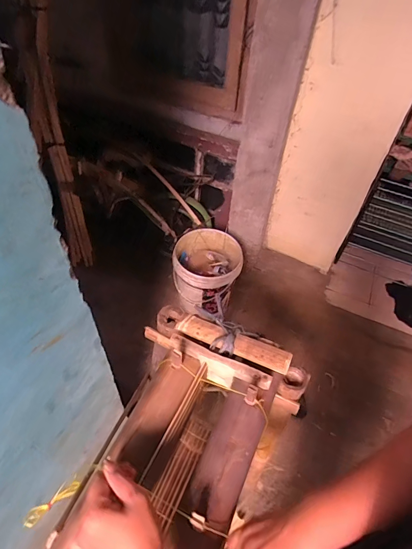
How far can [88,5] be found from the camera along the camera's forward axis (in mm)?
1302

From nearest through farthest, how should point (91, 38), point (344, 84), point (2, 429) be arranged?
point (2, 429) → point (344, 84) → point (91, 38)

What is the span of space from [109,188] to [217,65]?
74.7cm

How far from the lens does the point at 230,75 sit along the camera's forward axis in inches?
52.87

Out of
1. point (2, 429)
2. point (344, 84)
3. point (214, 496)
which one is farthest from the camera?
point (344, 84)

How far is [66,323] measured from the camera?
672 millimetres

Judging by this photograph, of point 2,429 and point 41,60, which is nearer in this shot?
point 2,429

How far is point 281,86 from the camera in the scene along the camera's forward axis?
1165 millimetres

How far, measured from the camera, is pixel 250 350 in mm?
595

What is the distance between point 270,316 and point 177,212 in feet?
2.398

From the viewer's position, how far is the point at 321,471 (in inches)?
52.18

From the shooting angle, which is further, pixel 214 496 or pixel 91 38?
pixel 91 38

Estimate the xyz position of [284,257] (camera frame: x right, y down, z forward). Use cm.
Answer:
(45.2, -9.9, 195.9)

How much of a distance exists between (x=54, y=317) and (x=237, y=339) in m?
0.341

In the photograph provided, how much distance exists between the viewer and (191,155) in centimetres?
159.4

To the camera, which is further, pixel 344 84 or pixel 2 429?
pixel 344 84

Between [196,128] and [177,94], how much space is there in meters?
0.159

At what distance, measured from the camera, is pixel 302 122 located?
1353mm

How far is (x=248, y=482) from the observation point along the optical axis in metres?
1.172

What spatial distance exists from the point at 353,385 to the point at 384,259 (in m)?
0.771

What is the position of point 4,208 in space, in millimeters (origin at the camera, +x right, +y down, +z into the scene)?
(-259, -85, 436)

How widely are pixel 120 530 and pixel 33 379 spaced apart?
0.406m

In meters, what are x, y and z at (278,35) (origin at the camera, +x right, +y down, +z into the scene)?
(0.215, -0.712, 1.012)
